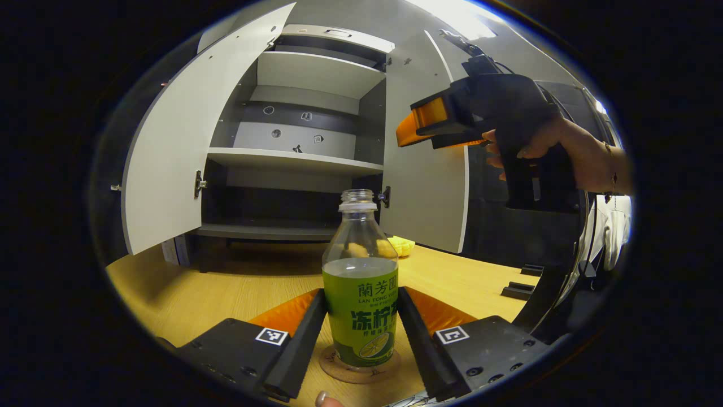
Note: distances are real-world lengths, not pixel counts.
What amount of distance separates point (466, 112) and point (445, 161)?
0.173m

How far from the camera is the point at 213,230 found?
1.007 ft

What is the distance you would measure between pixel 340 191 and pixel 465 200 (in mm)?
508

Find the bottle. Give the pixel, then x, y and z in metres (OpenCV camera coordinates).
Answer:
(359, 282), at (0.000, 0.056, 0.108)

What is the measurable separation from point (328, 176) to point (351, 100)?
1.467ft

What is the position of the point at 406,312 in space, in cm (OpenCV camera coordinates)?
(3.2, 8.2, 10.1)

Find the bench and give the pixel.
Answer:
[225,293]

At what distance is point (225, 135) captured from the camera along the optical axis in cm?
40.3

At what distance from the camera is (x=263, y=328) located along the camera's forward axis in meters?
0.065

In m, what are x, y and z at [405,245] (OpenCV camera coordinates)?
(0.169, 0.166, 0.649)

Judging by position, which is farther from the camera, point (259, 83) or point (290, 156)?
point (259, 83)

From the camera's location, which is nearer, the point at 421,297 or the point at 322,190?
the point at 421,297

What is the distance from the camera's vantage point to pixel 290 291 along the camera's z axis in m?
0.330

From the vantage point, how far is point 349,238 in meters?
0.125

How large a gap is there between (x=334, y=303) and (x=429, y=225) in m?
0.284

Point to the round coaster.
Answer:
[358,370]

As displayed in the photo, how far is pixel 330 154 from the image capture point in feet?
2.331

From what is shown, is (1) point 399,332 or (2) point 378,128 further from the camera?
(2) point 378,128

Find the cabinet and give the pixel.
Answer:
(294,164)

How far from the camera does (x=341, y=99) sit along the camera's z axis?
27.49 inches

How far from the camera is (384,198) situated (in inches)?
18.90
